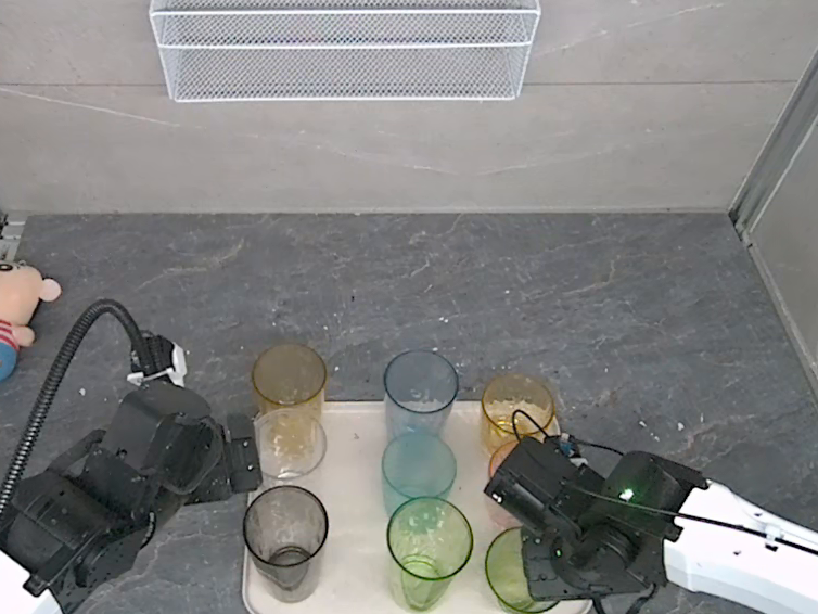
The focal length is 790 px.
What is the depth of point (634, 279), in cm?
117.0
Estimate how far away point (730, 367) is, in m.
1.066
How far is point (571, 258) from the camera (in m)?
1.194
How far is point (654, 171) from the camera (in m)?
1.213
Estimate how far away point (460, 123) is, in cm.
114.2
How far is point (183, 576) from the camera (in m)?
0.878
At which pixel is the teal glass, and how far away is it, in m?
(412, 465), 0.963 m
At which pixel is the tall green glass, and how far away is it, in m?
(420, 545), 0.762 m
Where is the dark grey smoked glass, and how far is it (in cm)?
(296, 517), 76.7 cm
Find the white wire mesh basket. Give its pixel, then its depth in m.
(461, 35), 0.905 m
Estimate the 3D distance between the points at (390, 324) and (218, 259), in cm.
27.9
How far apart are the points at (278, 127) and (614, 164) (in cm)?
51.2
